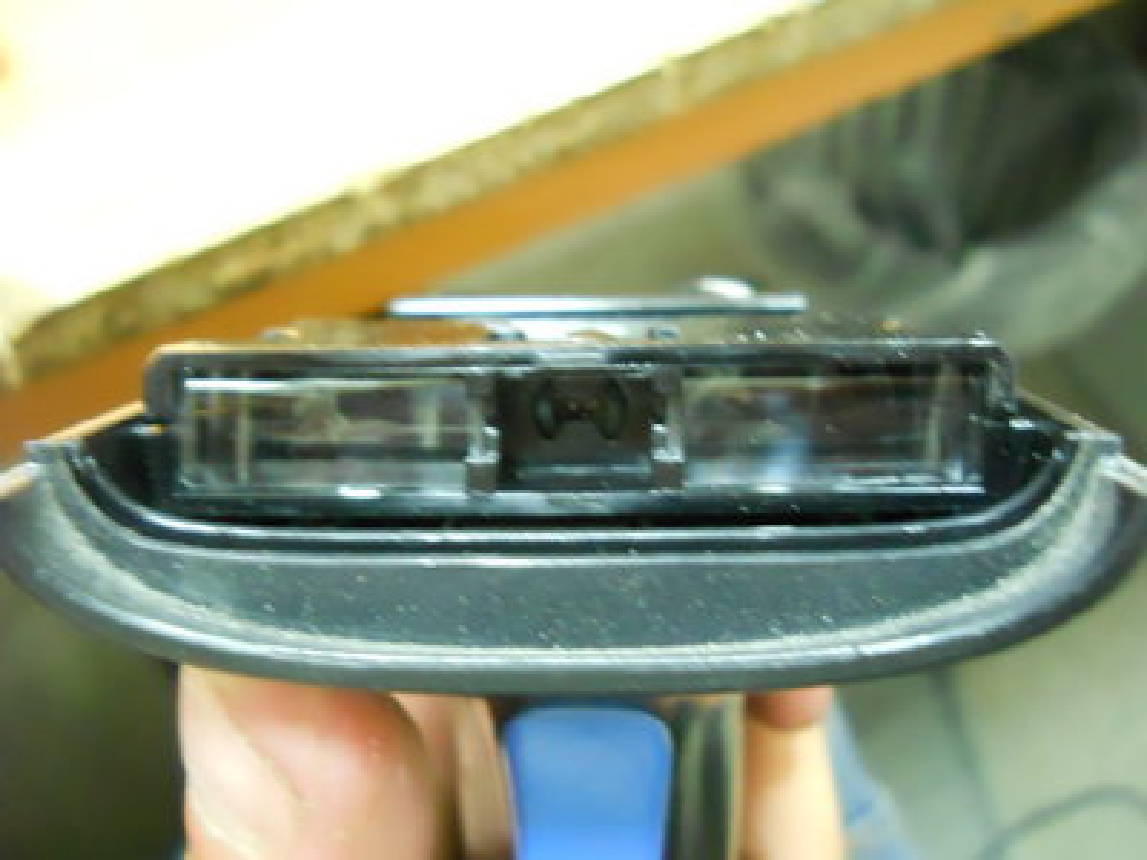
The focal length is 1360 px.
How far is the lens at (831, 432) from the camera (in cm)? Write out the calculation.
Edges: (683, 434), (977, 432)
Real span ≈ 2.5 cm
Span in pixels = sqrt((977 - 683)^2 + (434 - 432)^2) = 294 px
Depth = focal length * real span / span in pixels = 1360 * 2.5 / 294 = 11.6 cm
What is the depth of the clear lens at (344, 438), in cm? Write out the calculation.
Edges: (176, 434), (475, 434)
Real span ≈ 2.5 cm
Span in pixels = 475 - 176 = 299 px
Depth = focal length * real span / span in pixels = 1360 * 2.5 / 299 = 11.4 cm
